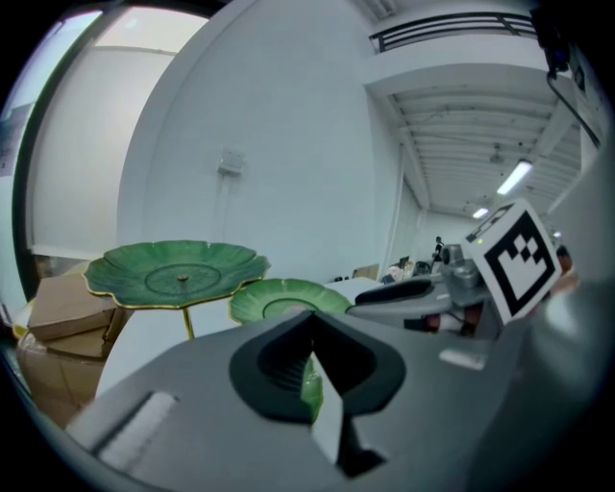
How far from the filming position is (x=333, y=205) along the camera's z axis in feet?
2.92

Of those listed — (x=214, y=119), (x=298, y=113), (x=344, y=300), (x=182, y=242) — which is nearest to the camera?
(x=182, y=242)

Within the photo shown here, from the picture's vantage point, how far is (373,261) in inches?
60.20

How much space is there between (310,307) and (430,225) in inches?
221.21

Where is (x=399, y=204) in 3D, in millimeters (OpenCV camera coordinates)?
(1232, -506, 1759)

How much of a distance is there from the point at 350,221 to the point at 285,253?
0.58 metres

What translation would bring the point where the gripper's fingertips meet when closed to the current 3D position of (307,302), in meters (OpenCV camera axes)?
(-0.009, 0.066, 0.162)

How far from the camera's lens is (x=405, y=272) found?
11.455 feet

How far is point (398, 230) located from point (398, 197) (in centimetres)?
116.4

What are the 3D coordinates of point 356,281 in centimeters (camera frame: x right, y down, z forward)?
(30.7, 25.3, 88.0)

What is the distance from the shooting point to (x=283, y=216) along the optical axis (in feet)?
2.21

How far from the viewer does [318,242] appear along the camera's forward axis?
863 millimetres

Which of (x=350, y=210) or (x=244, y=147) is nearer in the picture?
(x=244, y=147)

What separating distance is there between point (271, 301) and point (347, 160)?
98.6cm

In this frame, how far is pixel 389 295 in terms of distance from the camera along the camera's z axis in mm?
165

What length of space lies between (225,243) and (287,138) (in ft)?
1.78

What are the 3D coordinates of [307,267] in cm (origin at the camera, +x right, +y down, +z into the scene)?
(-0.9, 15.4, 83.6)

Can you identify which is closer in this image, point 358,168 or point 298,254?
point 298,254

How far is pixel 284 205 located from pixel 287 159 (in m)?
0.21

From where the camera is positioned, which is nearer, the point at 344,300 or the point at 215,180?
the point at 344,300

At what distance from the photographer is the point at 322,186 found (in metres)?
0.80

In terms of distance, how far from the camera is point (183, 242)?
162 millimetres

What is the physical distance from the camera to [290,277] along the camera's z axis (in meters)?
0.77

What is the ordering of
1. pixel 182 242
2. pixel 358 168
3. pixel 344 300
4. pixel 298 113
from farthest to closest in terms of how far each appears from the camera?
pixel 358 168, pixel 298 113, pixel 344 300, pixel 182 242

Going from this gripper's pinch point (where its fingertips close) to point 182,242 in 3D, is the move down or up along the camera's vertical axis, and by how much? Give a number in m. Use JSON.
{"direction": "up", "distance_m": 0.052}

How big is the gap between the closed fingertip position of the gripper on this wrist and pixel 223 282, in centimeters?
8.6

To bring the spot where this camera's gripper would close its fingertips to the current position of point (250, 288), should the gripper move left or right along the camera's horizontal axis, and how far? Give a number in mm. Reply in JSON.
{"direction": "left", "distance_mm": 116}
